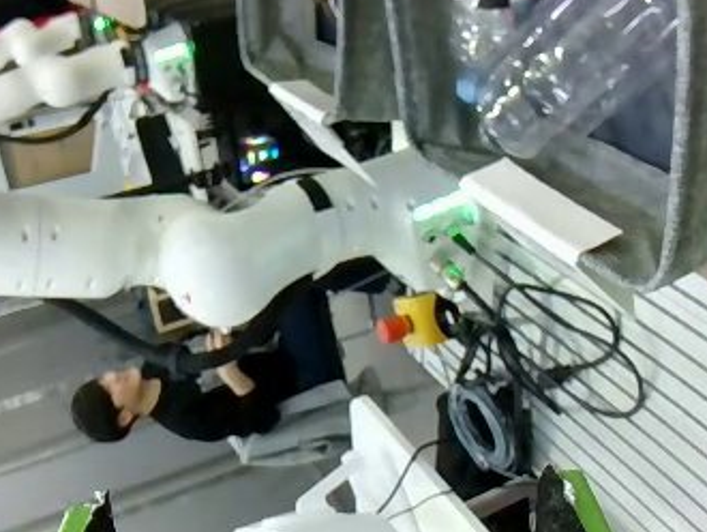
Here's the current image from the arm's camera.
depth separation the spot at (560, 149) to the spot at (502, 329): 15.5 inches
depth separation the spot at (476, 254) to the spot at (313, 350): 61.0 inches
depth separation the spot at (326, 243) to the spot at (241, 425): 58.9 inches
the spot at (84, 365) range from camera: 166.7 inches
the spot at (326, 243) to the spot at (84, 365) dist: 144.9 inches
